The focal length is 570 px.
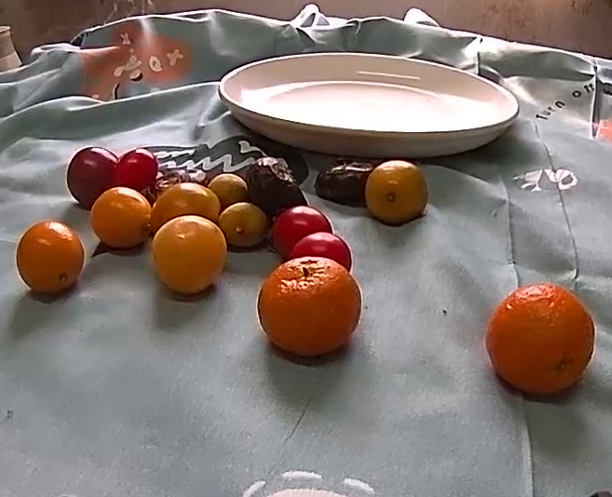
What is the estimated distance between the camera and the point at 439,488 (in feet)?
0.579

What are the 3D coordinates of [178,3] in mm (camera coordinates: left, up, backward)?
(325, 633, -1345)

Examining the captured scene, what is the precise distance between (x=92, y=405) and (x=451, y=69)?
1.566ft

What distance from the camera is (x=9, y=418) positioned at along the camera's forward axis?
20.7 centimetres

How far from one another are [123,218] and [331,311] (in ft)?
0.471

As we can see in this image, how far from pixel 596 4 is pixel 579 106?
2.527 ft

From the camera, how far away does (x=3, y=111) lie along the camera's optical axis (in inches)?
19.75

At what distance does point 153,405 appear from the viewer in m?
0.216

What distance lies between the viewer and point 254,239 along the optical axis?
313mm

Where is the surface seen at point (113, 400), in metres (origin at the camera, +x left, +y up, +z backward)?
(0.079, -0.060, -0.218)

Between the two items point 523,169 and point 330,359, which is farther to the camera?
point 523,169

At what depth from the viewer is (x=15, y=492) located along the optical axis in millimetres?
174

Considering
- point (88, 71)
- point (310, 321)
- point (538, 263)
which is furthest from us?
point (88, 71)

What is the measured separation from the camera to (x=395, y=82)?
0.571 metres

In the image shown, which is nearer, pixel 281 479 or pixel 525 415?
pixel 281 479

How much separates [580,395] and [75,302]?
0.796 ft

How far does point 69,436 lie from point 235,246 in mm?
146

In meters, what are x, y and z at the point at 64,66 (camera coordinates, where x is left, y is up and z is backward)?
(0.252, 0.198, -0.545)

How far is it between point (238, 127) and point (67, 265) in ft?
0.674

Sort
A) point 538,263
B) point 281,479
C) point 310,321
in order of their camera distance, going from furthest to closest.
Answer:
point 538,263 → point 310,321 → point 281,479

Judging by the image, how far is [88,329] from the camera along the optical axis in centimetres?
25.8

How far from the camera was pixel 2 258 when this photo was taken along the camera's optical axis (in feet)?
1.037

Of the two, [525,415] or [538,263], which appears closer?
[525,415]
